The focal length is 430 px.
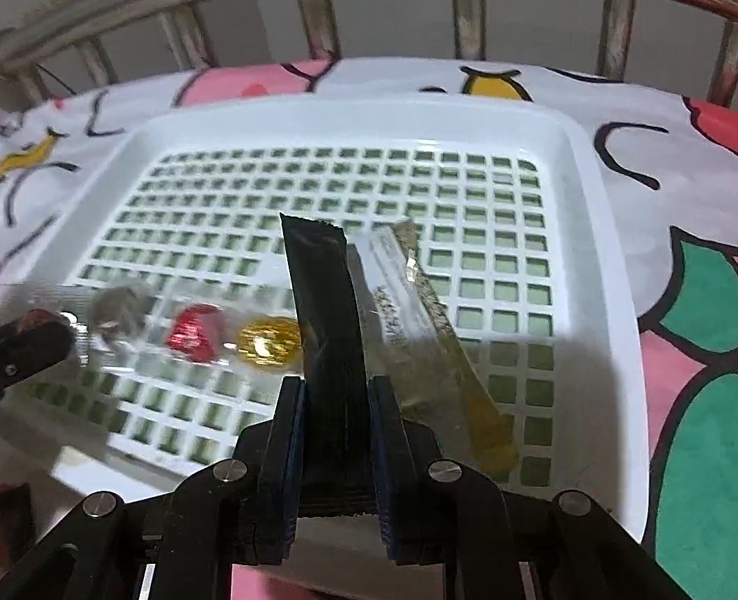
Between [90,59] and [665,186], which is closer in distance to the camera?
[665,186]

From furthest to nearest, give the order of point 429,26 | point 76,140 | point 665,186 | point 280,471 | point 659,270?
1. point 429,26
2. point 76,140
3. point 665,186
4. point 659,270
5. point 280,471

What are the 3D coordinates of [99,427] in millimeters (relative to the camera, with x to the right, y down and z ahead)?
(-121, 60, 160)

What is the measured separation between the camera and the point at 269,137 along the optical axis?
268 mm

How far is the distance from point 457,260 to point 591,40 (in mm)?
1365

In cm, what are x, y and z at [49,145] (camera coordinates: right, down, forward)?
(-35.8, -17.2, 35.9)

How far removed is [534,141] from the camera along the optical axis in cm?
23.1

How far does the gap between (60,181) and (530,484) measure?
0.401 m

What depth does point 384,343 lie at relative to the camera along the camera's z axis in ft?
0.515

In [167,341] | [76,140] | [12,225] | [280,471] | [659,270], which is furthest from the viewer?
[76,140]

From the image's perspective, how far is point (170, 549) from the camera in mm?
54

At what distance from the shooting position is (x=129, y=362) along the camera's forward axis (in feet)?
0.589

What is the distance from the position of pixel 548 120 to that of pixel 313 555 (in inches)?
9.61

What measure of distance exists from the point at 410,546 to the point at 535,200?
0.636 ft

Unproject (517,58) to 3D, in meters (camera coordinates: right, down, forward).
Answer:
(0.506, -0.779, 1.183)

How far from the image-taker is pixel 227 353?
6.79 inches

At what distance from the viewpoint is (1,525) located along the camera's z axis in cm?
13.7

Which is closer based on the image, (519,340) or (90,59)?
(519,340)

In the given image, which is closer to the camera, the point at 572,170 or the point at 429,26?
the point at 572,170

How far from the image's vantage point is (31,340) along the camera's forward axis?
136mm

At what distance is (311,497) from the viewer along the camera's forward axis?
3.95 inches

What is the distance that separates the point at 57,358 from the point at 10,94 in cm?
62.7

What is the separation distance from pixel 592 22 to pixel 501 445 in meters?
1.435
